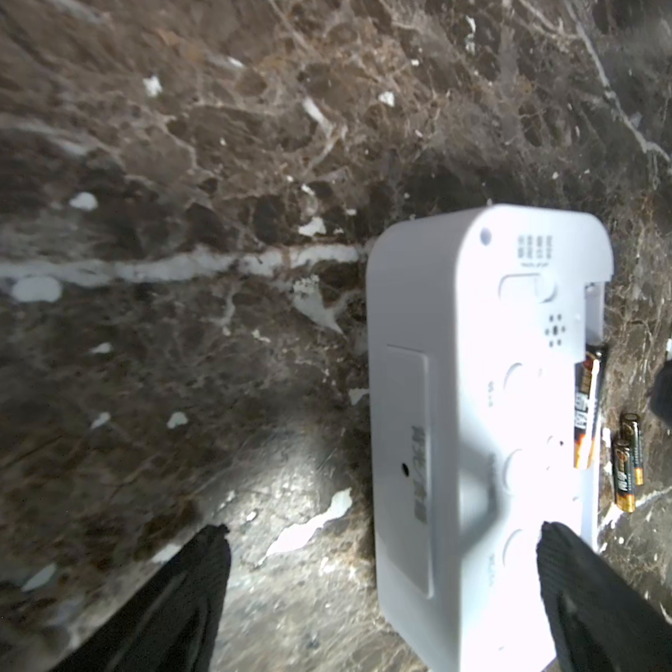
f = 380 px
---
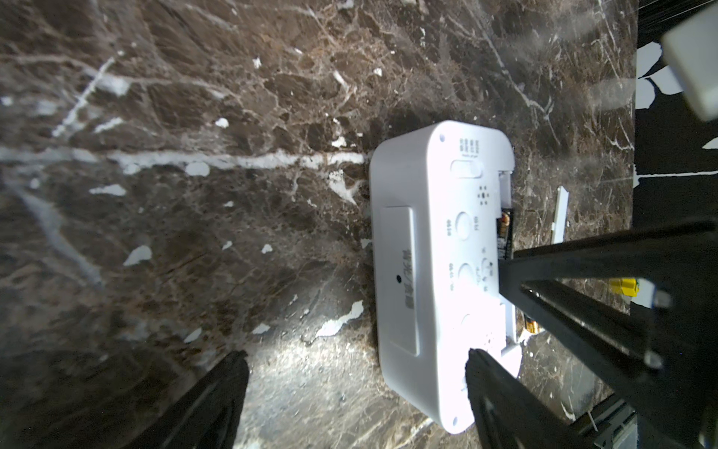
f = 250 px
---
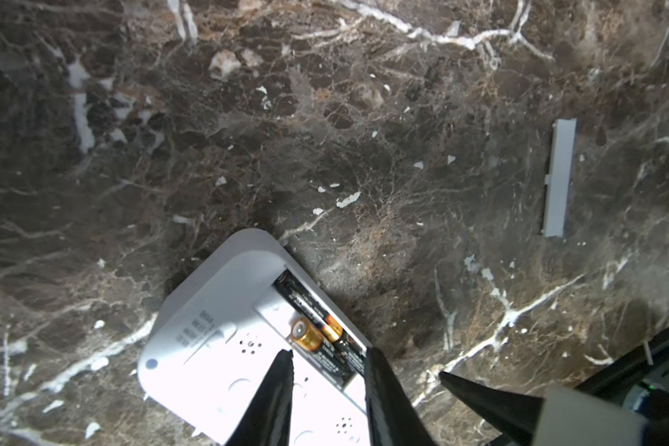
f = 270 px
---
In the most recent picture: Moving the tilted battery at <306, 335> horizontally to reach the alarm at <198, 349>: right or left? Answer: left
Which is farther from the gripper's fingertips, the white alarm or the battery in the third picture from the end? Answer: the battery
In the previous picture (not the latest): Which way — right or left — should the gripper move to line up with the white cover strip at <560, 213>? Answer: right
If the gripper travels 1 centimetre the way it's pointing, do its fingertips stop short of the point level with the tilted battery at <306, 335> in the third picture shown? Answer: yep
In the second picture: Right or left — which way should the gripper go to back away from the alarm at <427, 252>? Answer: left
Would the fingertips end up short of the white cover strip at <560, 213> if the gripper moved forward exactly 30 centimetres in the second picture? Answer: nope
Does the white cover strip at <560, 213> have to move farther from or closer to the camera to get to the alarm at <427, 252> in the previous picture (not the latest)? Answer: closer
